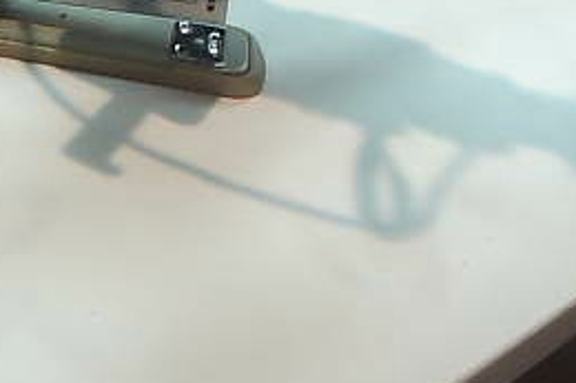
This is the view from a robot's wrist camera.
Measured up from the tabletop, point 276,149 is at 0.0 in.
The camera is 8.7 in above the tabletop.
